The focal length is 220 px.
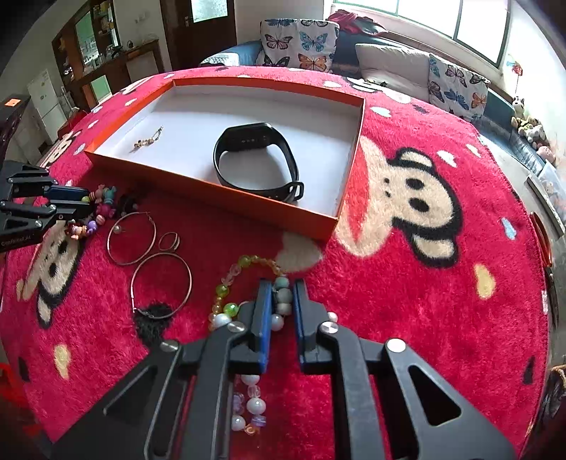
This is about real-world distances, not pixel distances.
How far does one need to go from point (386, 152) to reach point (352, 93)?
0.522ft

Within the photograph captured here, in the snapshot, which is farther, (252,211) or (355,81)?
(355,81)

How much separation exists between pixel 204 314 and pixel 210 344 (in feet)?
0.20

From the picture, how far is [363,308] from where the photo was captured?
0.12 meters

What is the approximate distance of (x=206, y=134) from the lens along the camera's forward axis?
208mm

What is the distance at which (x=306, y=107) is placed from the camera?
23.8 centimetres

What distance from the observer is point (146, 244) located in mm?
141

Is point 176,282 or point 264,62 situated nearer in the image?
point 176,282

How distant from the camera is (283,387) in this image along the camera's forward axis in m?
0.09

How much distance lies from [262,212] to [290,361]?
9.3 cm

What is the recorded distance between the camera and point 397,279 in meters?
0.13

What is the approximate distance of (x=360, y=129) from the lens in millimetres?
170

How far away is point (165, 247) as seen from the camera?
140 millimetres

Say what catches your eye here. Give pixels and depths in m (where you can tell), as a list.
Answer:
- orange tray (212,198): 0.147 m
- pearl bracelet (230,309)

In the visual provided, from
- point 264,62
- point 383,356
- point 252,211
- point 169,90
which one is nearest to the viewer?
point 383,356

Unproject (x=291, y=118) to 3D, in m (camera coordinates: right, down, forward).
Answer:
(0.009, -0.128, 0.223)

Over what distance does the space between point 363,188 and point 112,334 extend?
0.738 feet

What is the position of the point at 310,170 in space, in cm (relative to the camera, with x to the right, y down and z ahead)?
(2.3, -5.2, 18.0)
